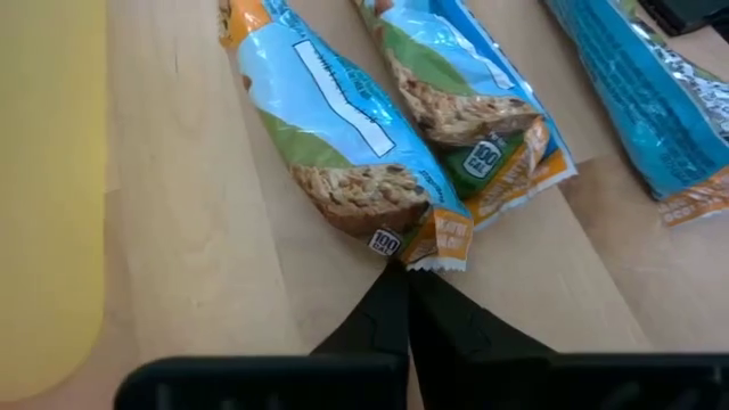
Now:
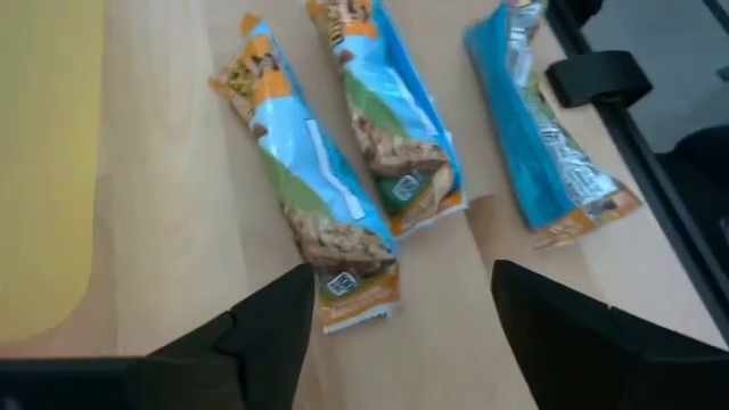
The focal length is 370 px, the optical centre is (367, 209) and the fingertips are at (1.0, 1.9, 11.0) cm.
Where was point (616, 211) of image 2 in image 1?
out of view
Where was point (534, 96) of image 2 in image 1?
[634, 23]
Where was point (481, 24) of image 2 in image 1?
out of view
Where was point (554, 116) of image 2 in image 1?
[666, 44]
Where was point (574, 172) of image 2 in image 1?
[721, 109]
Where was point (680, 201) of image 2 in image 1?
out of view
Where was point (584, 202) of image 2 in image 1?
out of view
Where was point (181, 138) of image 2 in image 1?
[198, 134]
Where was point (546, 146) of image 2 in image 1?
[673, 78]
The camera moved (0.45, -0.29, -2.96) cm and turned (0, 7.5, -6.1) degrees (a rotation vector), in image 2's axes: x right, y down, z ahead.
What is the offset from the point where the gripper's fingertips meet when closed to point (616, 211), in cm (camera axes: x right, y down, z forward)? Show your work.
In image 1: out of view, so can't triangulate
Depth by eye ~ 13.1 cm
Right of the camera = (x - centre x) * depth / focal length = (616 - 367) * 13.1 / 370 = 8.8 cm
Down from the camera = (y - centre y) * depth / focal length = (211 - 209) * 13.1 / 370 = 0.1 cm
Offset = (right, down, depth) - fingertips = (8.8, 0.1, 13.1) - (1.0, 1.9, 11.0) = (7.8, -1.8, 2.1) cm
Between the fingers? no
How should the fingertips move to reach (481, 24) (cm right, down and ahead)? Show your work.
In image 1: out of view, so can't triangulate
Depth by eye ~ 16.5 cm
Right of the camera = (x - centre x) * depth / focal length = (481 - 367) * 16.5 / 370 = 5.1 cm
Down from the camera = (y - centre y) * depth / focal length = (24 - 209) * 16.5 / 370 = -8.2 cm
Offset = (right, down, depth) - fingertips = (5.1, -8.2, 16.5) - (1.0, 1.9, 11.0) = (4.1, -10.1, 5.5) cm
Between the fingers? no
